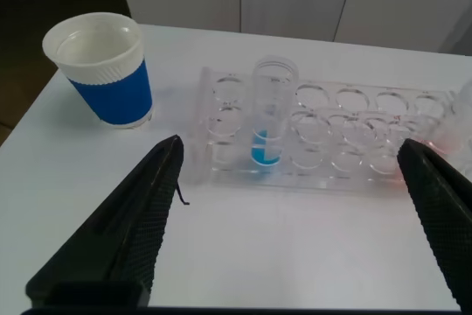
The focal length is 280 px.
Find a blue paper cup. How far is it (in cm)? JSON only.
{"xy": [100, 65], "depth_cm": 22.4}
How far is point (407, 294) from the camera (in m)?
0.227
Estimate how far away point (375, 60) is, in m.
0.394
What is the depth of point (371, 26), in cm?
101.7
